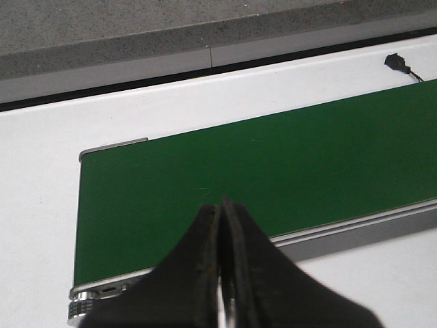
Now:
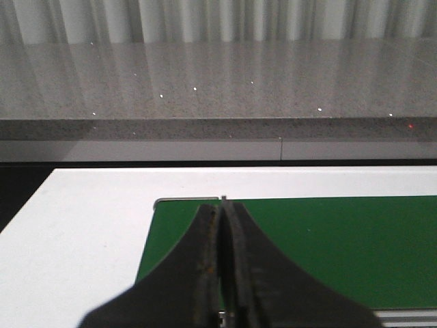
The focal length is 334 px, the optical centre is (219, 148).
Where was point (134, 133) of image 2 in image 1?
[38, 66]
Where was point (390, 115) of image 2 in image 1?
[319, 2]
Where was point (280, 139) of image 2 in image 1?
[207, 46]
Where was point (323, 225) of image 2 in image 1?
[255, 148]
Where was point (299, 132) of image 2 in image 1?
[226, 36]
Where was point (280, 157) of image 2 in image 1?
[211, 64]
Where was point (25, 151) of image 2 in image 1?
out of view
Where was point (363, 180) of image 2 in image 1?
[295, 78]
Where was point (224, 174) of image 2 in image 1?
[154, 95]
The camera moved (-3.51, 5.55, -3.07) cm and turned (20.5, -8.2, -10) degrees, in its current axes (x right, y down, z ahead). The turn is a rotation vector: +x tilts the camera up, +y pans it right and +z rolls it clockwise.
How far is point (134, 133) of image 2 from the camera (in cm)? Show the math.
Same point in image 1: (38, 66)
Lens distortion: small
Without the rotation = (38, 66) rotated by (-20.5, 8.2, 10) degrees = (106, 165)
Disparity in y = 165 - 133 = 32 px
Pixels from centre = 165 - 148 = 17 px
Depth = (focal length * move down - pixels from centre * move ahead) / disparity = (334 * 5.55 - 17 * (-3.07)) / 32 = (1853.7 - (-52.19)) / 32 = 1905.89 / 32 = 59.6 cm
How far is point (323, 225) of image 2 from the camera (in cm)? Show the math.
Same point in image 1: (255, 148)
Lens distortion: small
Without the rotation = (255, 148) rotated by (-20.5, 8.2, 10) degrees = (297, 286)
Disparity in y = 286 - 225 = 61 px
Pixels from centre = 286 - 148 = 138 px
Depth = (focal length * move down - pixels from centre * move ahead) / disparity = (334 * 5.55 - 138 * (-3.07)) / 61 = (1853.7 - (-423.66)) / 61 = 2277.36 / 61 = 37.3 cm
